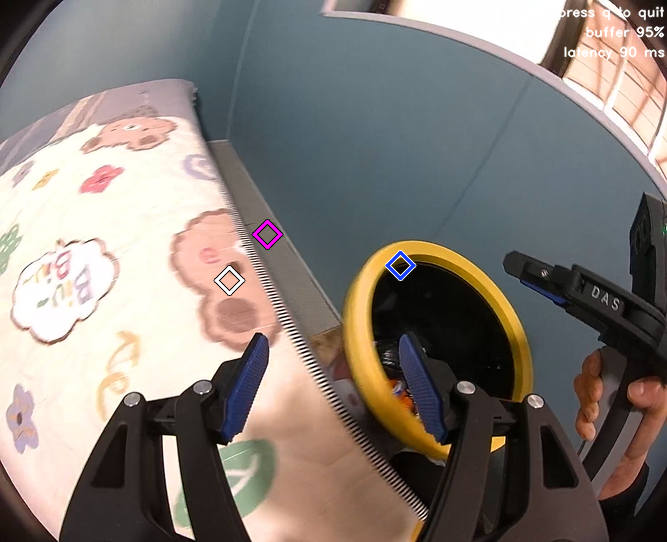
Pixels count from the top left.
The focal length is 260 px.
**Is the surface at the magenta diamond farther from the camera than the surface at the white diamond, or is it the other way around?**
the surface at the magenta diamond

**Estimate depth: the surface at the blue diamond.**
approximately 0.313 m

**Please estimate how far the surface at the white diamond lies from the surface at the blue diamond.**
approximately 0.200 m

